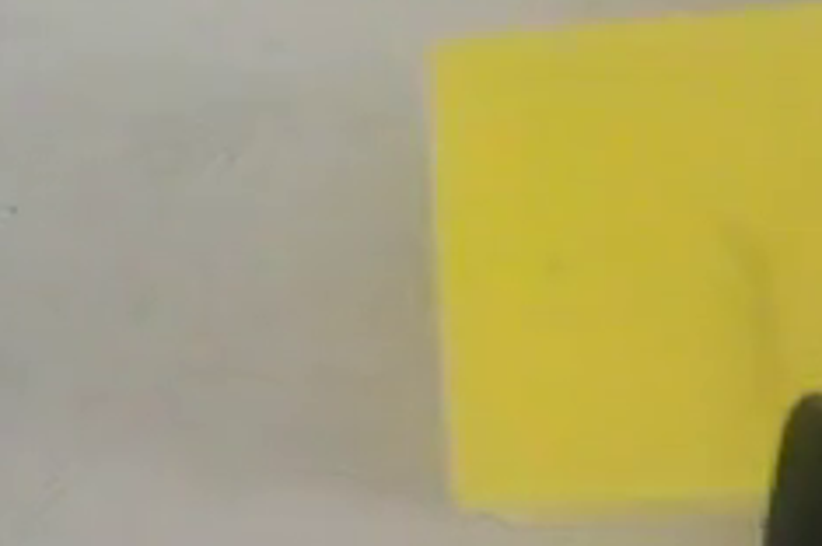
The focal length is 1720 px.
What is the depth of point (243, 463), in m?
0.28
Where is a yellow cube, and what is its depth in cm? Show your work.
Pixel: (690, 239)
Endpoints: (663, 17), (712, 501)
Size in the image = √((712 - 663)² + (501 - 17)²) = 486 px
True size ≈ 6.4 cm
Depth = focal length × true size / size in the image = 1720 × 6.4 / 486 = 22.7 cm
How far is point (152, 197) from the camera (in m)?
0.30
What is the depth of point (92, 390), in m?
0.29
